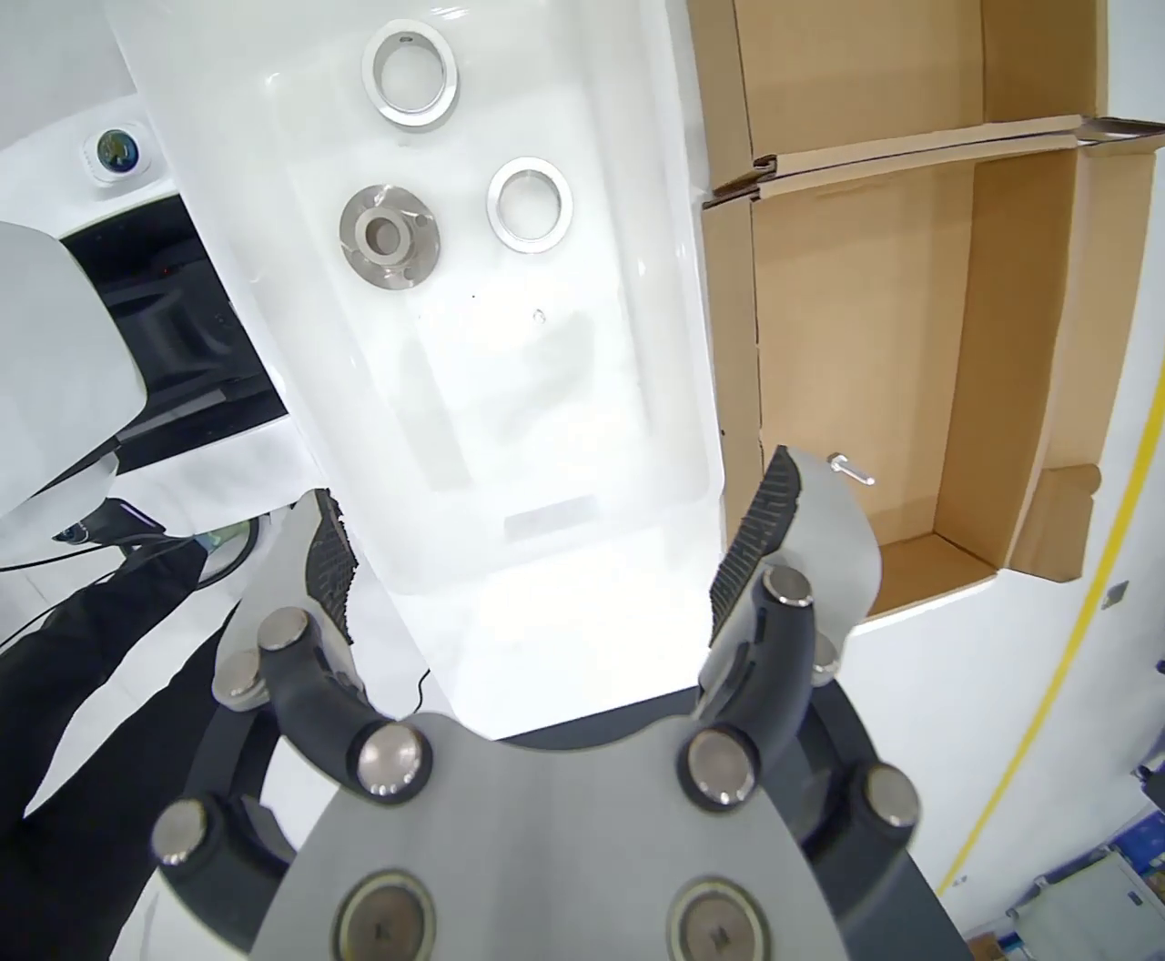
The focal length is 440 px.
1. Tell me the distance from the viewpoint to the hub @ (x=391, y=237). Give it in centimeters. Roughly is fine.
24 cm
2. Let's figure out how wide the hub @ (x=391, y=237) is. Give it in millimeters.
56 mm
